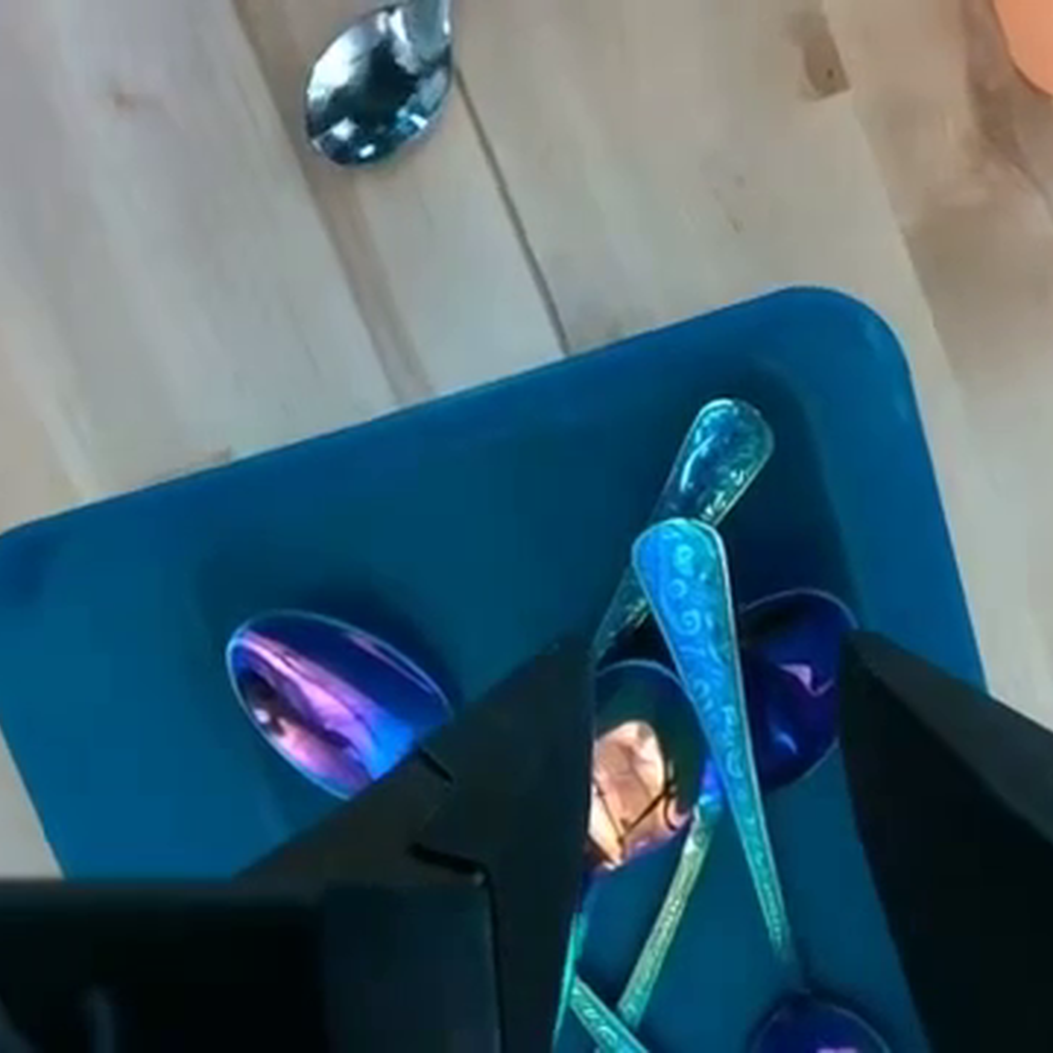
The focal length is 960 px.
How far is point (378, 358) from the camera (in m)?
0.24
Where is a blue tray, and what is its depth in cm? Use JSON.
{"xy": [440, 525], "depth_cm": 24.2}
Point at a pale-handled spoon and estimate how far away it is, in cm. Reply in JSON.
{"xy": [682, 568], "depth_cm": 21.3}
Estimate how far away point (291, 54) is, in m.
0.23
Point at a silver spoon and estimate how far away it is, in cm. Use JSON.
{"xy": [381, 68], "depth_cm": 22.8}
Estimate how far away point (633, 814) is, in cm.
23.6
